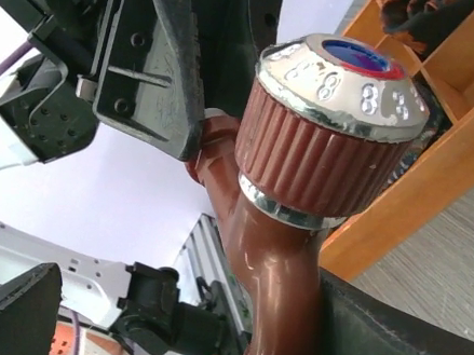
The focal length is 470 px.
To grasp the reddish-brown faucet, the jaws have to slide right.
